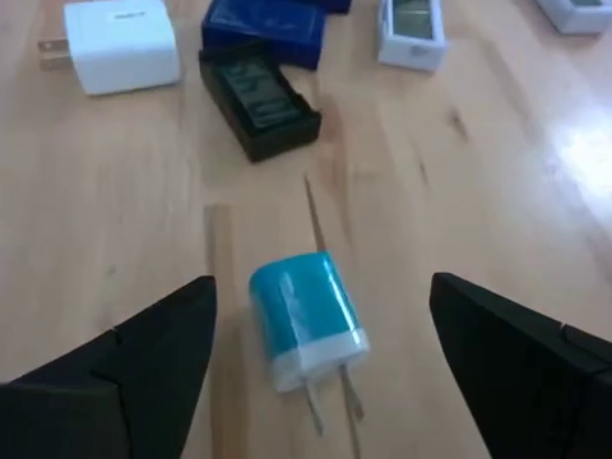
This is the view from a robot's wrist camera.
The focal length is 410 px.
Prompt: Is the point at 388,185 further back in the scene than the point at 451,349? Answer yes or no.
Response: yes

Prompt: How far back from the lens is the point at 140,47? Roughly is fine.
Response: ~180 mm

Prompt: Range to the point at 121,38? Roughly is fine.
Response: ~178 mm

